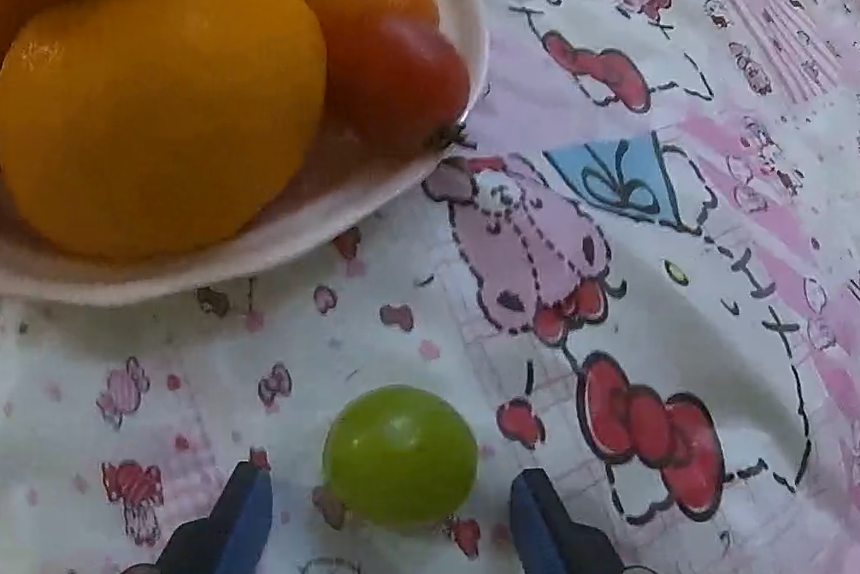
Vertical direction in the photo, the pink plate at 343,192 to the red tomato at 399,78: up.
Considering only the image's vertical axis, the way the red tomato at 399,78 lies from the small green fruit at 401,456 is up.
